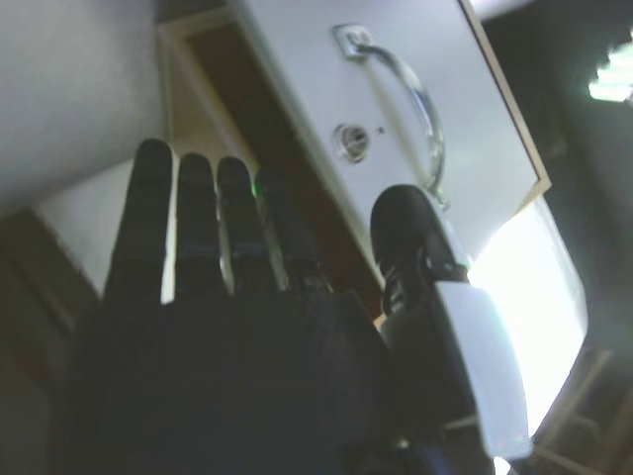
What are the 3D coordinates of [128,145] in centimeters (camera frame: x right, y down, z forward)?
(-20.1, -11.6, 32.7)

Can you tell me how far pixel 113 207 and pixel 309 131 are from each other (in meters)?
0.30

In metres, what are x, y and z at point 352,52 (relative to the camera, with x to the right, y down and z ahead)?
(0.021, -0.123, 0.188)

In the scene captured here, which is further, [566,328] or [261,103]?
[566,328]

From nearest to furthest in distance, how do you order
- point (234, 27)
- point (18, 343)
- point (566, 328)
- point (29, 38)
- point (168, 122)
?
point (29, 38), point (234, 27), point (168, 122), point (18, 343), point (566, 328)

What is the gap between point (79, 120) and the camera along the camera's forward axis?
240mm

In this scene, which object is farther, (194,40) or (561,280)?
(561,280)

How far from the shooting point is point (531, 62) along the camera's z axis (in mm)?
648

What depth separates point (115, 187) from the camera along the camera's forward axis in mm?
360

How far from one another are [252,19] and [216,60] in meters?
0.07

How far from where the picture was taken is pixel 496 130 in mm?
304

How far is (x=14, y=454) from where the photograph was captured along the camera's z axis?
457 mm

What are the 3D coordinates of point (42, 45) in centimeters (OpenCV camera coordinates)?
(-15.0, -11.4, 15.9)

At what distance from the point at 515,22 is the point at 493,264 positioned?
20.18 inches

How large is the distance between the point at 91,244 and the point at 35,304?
0.774 ft

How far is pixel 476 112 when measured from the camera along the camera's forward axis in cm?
28.8

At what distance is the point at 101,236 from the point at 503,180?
1.434 ft

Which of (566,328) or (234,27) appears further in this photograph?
(566,328)

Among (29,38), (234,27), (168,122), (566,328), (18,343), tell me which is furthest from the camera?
(566,328)

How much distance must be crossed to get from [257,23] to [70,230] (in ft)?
1.07

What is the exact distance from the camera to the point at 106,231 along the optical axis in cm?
35.6

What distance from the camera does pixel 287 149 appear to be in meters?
0.23

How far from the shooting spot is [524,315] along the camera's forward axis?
0.64m
